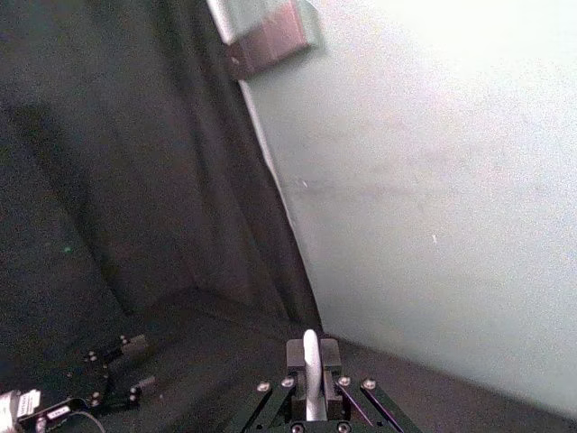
The direct distance between pixel column 105, row 237 and the spoon handle at column 311, row 380 works out to 78.9 cm.
The camera sees pixel column 132, row 416 at a depth of 54.4 cm.
The distance from the camera to pixel column 237, row 64 exceeds that to pixel column 435, row 196 by 14.6 cm.
The distance of pixel column 526, row 274 from pixel column 510, row 36 is about 39.8 cm.
The straight-line distance between pixel column 435, row 196 and pixel column 132, row 416 is 64.4 cm.
Of pixel column 526, row 274 and the spoon handle at column 311, row 380, the one sitting further away is pixel column 526, row 274.
The 3D distance between pixel column 335, row 106 and pixel column 237, row 64 comes to 26.6 cm.
